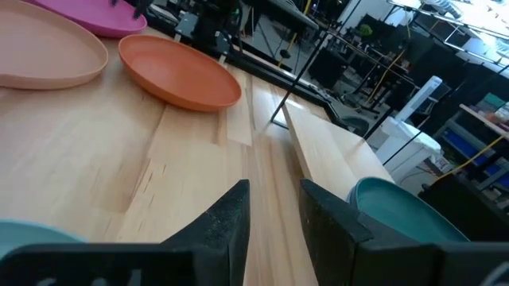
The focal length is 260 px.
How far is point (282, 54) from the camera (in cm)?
129.8
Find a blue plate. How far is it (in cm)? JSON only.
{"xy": [21, 233], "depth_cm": 15.6}
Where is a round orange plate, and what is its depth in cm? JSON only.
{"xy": [179, 75], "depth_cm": 42.4}
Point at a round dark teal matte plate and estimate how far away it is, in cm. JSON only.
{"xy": [377, 197], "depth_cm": 30.7}
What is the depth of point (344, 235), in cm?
6.4
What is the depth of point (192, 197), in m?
0.258
